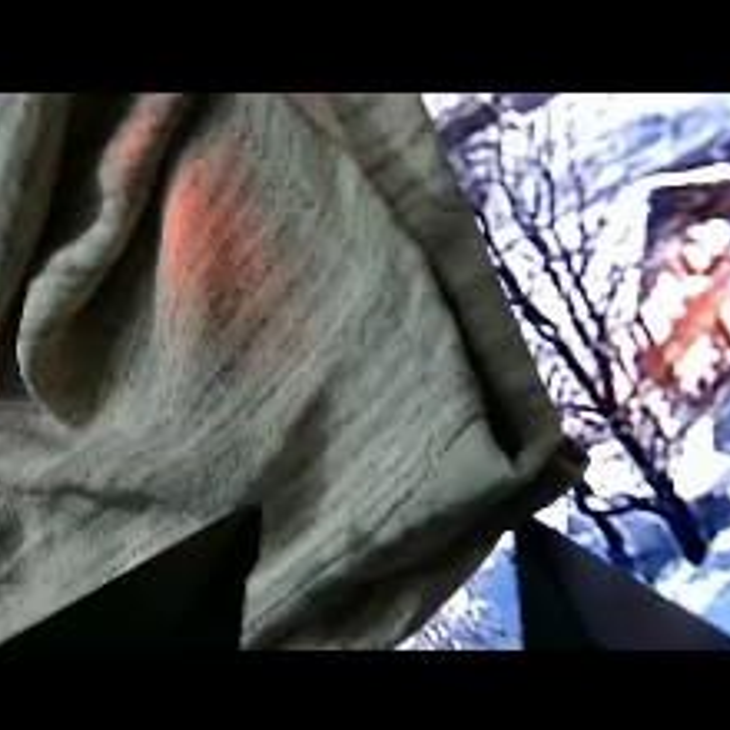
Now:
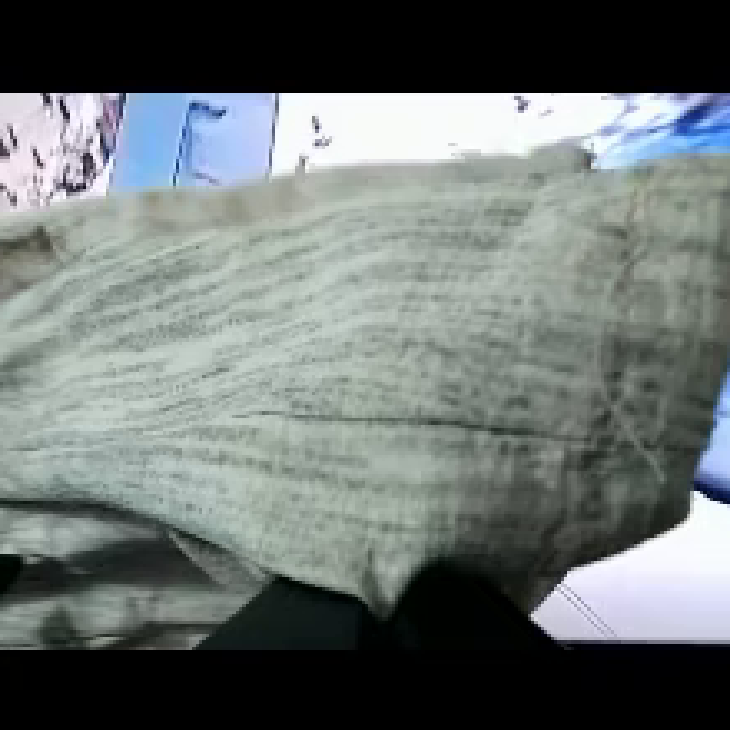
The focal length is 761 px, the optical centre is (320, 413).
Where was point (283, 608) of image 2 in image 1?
on the gripper
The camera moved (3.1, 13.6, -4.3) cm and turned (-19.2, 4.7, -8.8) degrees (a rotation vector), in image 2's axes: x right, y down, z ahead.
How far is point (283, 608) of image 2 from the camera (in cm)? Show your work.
In image 1: it moves with the camera, so can't triangulate
Depth ~ 11.4 cm
